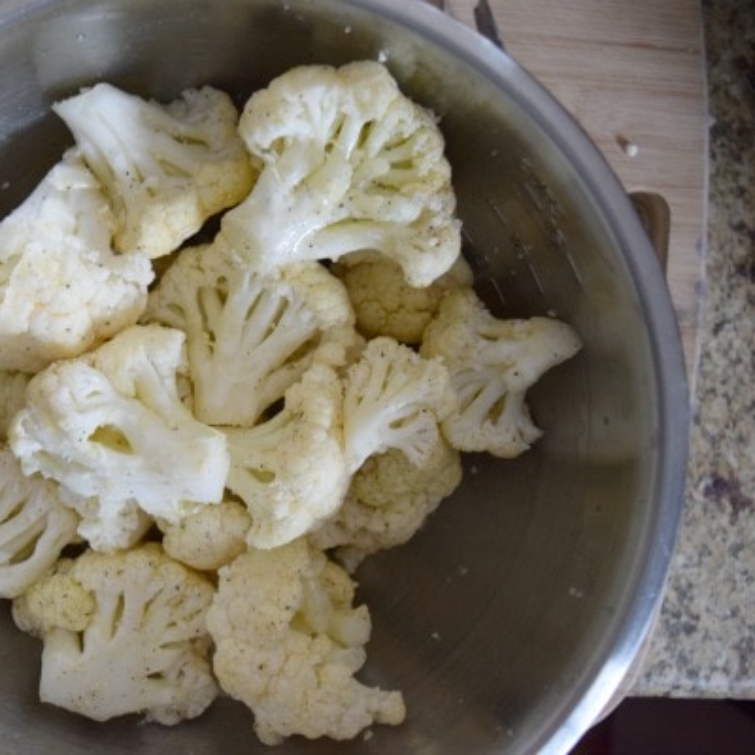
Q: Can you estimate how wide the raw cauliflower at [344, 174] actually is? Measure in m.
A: 0.072 m.
